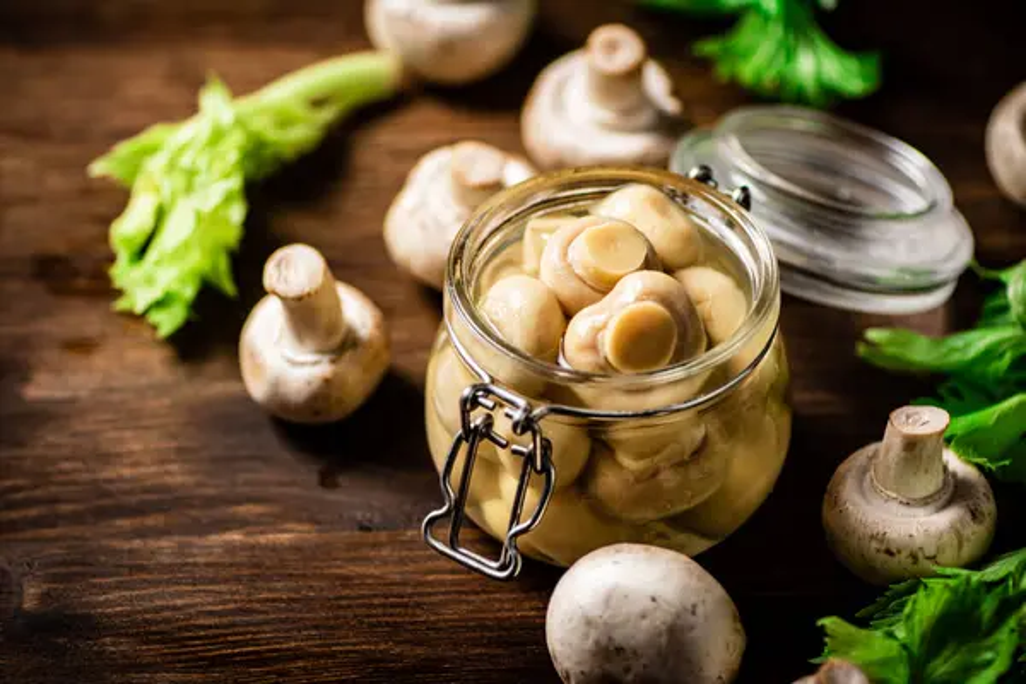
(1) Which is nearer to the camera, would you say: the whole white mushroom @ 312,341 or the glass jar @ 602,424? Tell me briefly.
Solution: The glass jar.
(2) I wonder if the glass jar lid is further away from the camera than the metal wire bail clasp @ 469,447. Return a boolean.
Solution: true
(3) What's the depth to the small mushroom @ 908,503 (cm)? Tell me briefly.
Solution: 50.5 centimeters, roughly.
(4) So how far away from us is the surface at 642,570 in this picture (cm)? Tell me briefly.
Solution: 47.4 centimeters, roughly.
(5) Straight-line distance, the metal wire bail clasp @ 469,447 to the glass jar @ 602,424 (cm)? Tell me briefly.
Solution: 3.3 centimeters
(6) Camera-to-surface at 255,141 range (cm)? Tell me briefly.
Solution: 63.2 centimeters, roughly.
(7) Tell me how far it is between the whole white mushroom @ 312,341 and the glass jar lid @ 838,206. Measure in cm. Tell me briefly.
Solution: About 16.1 centimeters, straight-line.
